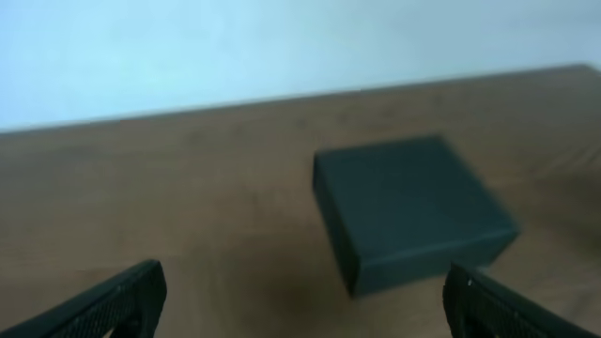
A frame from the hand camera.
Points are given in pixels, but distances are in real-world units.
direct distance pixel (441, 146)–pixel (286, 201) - 0.246 meters
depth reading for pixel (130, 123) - 0.610 meters
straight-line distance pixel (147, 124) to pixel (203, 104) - 0.120 meters
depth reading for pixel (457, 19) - 0.685 meters
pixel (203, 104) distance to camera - 0.662 meters
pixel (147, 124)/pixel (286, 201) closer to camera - Pixel (286, 201)
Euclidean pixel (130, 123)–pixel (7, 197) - 0.225 meters
